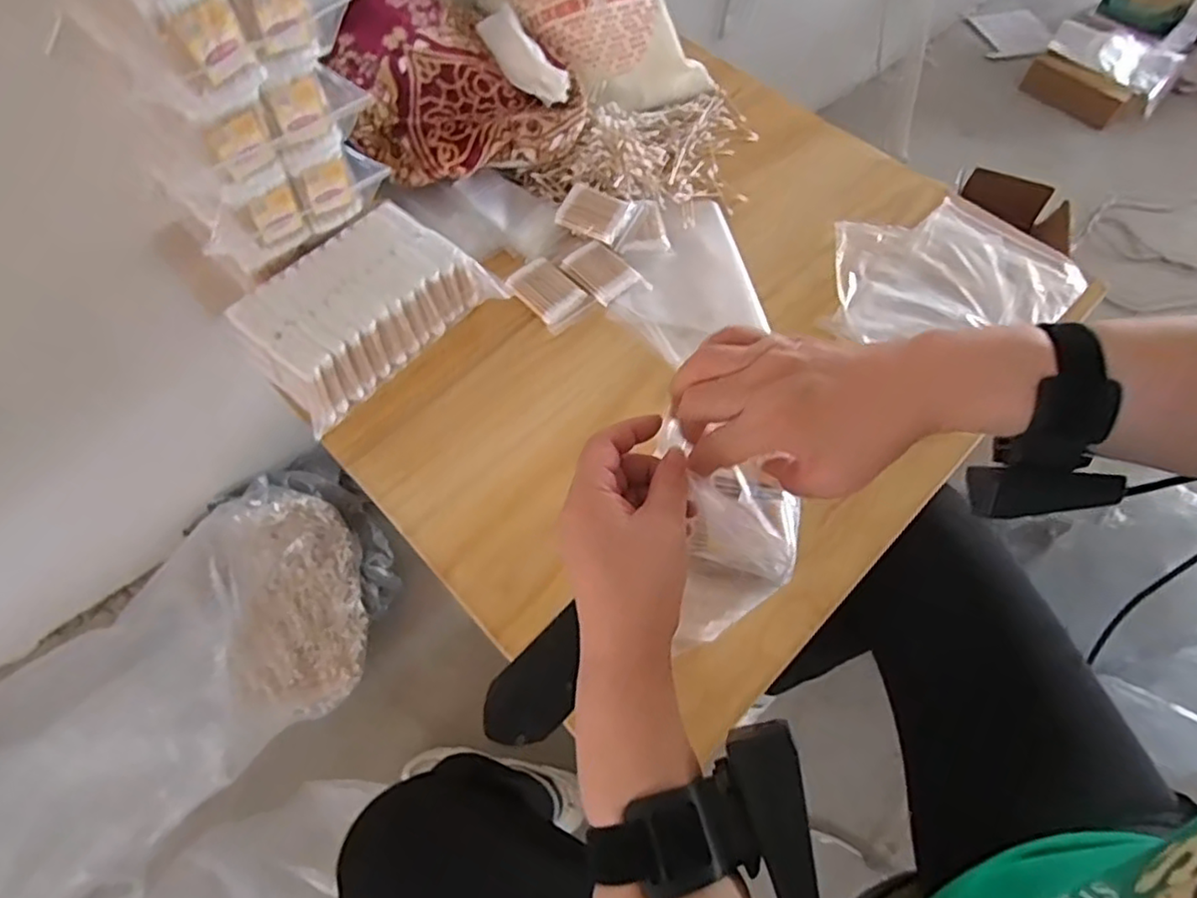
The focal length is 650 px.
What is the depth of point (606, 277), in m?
0.714
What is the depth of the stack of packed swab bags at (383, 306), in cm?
63.9
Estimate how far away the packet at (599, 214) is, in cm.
74.3
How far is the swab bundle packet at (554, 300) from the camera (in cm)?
70.8
